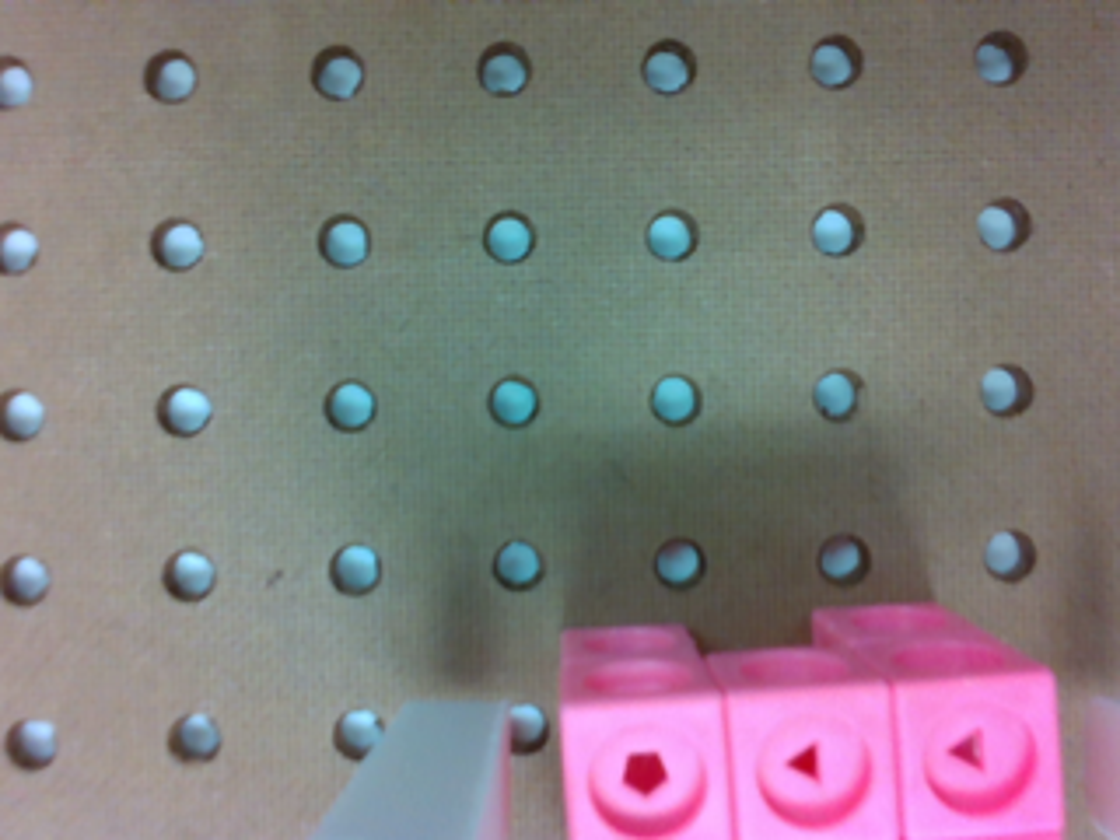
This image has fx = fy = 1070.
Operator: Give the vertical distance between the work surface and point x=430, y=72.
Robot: ~0.0 cm.
